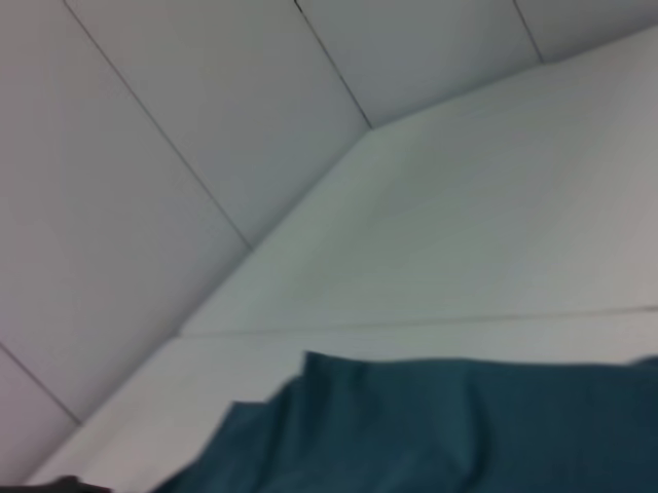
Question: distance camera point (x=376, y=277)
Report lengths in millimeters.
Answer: 702 millimeters

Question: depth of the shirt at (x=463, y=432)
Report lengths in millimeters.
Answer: 424 millimeters

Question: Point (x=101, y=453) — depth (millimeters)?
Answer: 749 millimeters

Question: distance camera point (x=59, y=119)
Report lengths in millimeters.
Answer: 901 millimeters

